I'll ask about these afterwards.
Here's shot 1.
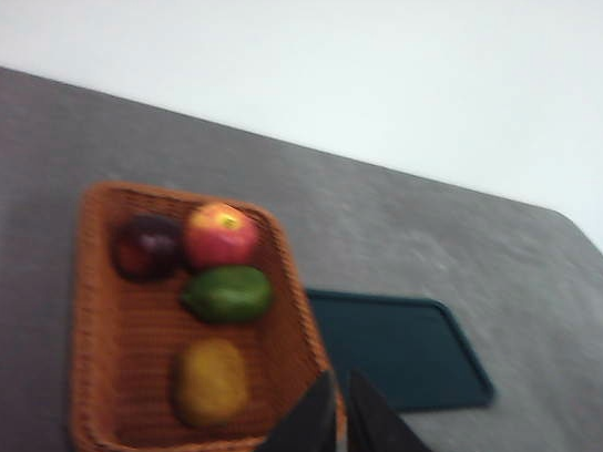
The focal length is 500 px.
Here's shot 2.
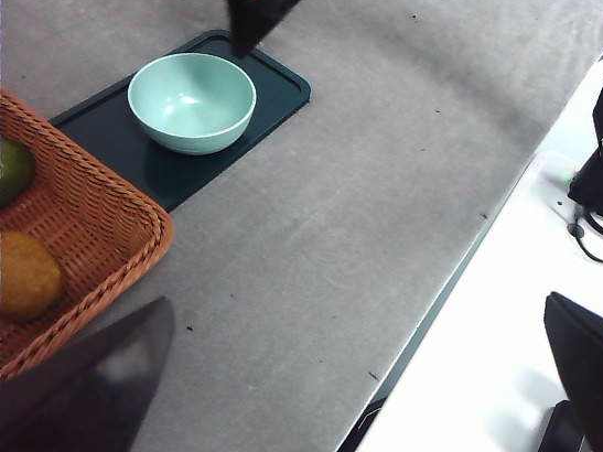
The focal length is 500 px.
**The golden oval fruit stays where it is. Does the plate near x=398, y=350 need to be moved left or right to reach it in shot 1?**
Left.

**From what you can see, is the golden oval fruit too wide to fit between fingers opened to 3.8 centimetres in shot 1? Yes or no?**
Yes.

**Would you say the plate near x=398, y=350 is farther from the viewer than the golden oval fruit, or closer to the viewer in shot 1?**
Farther.

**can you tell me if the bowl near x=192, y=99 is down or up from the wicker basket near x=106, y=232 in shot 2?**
Up.

